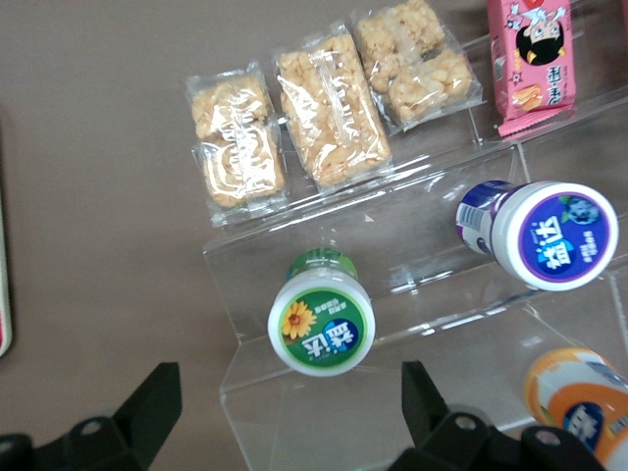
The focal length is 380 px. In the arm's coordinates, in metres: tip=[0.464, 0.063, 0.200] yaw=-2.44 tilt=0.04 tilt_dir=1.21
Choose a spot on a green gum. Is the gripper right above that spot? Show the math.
Green gum: pixel (321, 316)
Going straight down, the gripper lands at: (302, 329)
Offset right in the picture ≈ 0.009 m
Offset up in the picture ≈ 0.006 m
Picture right, in the arm's axes = (cos(yaw), sin(yaw)) = (cos(-2.44), sin(-2.44)) = (-0.764, -0.645)
Picture up, in the arm's axes = (-sin(yaw), cos(yaw)) = (0.645, -0.764)
Move = offset right × picture right + offset up × picture up = 0.009 × (-0.764, -0.645) + 0.006 × (0.645, -0.764) = (-0.003, -0.010) m
Target = tip + move = (0.464, 0.063) + (-0.003, -0.010) = (0.461, 0.053) m
Length of the move = √((-0.003)² + (-0.010)²) = 0.010 m
Lined up (within 0.02 m)? 0.010 < 0.02, so yes
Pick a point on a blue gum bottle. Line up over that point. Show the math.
Blue gum bottle: pixel (539, 233)
Going straight down, the gripper lands at: (302, 329)
Offset right in the picture ≈ 0.117 m
Offset up in the picture ≈ 0.048 m
Picture right, in the arm's axes = (cos(yaw), sin(yaw)) = (cos(-2.44), sin(-2.44)) = (-0.764, -0.645)
Picture up, in the arm's axes = (-sin(yaw), cos(yaw)) = (0.645, -0.764)
Move = offset right × picture right + offset up × picture up = 0.117 × (-0.764, -0.645) + 0.048 × (0.645, -0.764) = (-0.058, -0.112) m
Target = tip + move = (0.464, 0.063) + (-0.058, -0.112) = (0.406, -0.049) m
Length of the move = √((-0.058)² + (-0.112)²) = 0.126 m
Lined up already (within 0.02 m)? 0.126 ≥ 0.02, so no
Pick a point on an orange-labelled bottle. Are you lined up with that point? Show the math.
Orange-labelled bottle: pixel (578, 406)
Going straight down, the gripper lands at: (302, 329)
Offset right in the picture ≈ 0.131 m
Offset up in the picture ≈ -0.033 m
Picture right, in the arm's axes = (cos(yaw), sin(yaw)) = (cos(-2.44), sin(-2.44)) = (-0.764, -0.645)
Picture up, in the arm's axes = (-sin(yaw), cos(yaw)) = (0.645, -0.764)
Move = offset right × picture right + offset up × picture up = 0.131 × (-0.764, -0.645) + (-0.033) × (0.645, -0.764) = (-0.121, -0.059) m
Target = tip + move = (0.464, 0.063) + (-0.121, -0.059) = (0.343, 0.004) m
Length of the move = √((-0.121)² + (-0.059)²) = 0.135 m
Lined up (within 0.02 m)? 0.135 ≥ 0.02, so no
